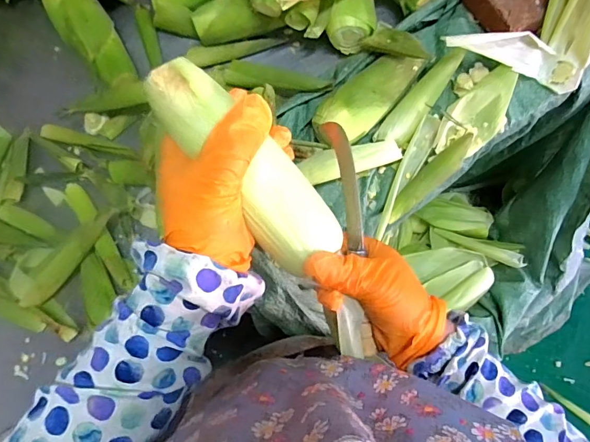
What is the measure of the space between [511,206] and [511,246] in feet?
0.27

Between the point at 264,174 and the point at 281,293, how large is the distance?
0.817 ft

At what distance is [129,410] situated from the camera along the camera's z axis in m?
0.29

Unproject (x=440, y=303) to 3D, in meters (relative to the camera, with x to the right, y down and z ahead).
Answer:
(0.123, 0.070, 0.339)

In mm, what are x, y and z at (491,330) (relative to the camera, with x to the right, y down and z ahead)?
(388, 217, 784)

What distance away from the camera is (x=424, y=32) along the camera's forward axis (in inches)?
23.05

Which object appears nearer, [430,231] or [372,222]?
[372,222]

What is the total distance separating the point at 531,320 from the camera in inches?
40.02

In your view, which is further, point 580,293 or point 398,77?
point 580,293

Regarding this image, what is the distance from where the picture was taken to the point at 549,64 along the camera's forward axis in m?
0.55

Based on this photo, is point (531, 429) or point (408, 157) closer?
point (531, 429)

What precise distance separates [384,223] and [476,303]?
42.0 centimetres

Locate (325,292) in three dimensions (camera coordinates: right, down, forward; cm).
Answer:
(2.5, 5.7, 32.5)

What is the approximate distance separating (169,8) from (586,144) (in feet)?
2.21

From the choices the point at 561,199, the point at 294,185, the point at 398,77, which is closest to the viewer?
the point at 294,185

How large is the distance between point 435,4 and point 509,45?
0.13m

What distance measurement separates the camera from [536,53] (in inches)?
21.28

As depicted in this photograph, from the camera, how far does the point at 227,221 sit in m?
0.30

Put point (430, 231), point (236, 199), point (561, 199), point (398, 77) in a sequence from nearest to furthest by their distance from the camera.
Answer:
point (236, 199)
point (398, 77)
point (561, 199)
point (430, 231)

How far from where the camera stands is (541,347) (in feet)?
3.87

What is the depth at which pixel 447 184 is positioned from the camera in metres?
0.62

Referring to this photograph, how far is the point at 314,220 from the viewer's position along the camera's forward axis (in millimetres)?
334

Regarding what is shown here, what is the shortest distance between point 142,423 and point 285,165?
214mm
